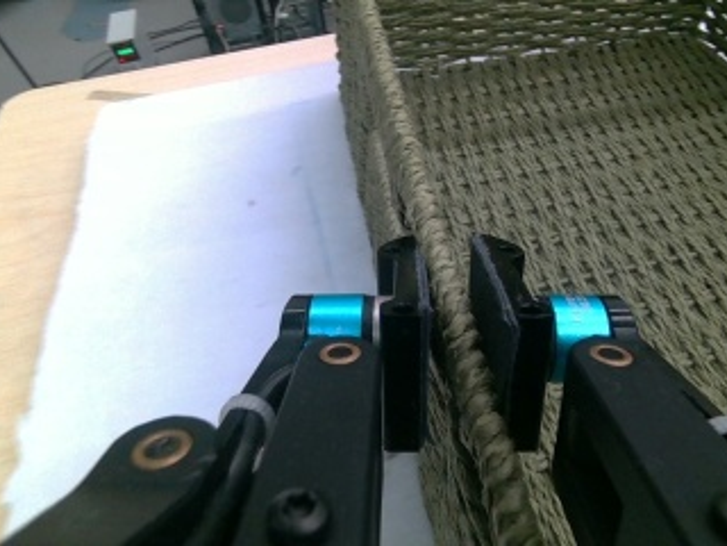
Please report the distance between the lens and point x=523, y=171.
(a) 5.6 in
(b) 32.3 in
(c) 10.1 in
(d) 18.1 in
c
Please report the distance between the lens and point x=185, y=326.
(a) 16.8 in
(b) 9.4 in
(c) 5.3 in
b
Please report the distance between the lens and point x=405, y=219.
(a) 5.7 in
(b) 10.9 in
a
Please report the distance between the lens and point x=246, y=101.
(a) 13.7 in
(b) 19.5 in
a
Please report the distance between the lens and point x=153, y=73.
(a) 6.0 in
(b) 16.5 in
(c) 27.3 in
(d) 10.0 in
b
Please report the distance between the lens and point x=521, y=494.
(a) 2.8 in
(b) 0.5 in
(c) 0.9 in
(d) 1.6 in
a
